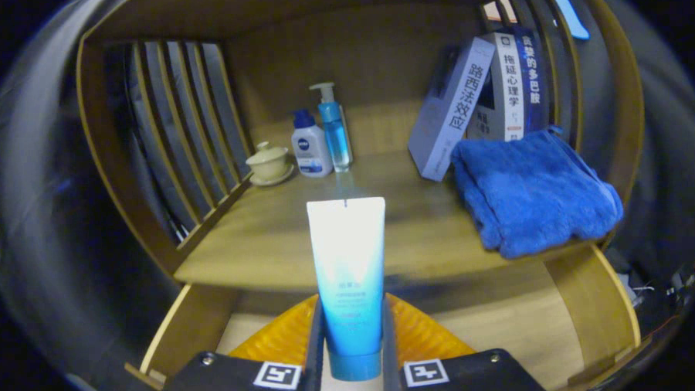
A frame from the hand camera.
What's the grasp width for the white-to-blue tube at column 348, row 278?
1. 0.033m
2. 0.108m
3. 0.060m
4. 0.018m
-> 1
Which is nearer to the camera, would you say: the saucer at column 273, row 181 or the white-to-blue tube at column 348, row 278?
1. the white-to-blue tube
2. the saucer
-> 1
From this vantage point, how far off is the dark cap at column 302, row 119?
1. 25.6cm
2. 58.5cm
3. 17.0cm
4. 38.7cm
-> 4
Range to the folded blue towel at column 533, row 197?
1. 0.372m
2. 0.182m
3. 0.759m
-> 2
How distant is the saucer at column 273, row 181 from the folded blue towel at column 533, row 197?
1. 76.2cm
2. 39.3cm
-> 2
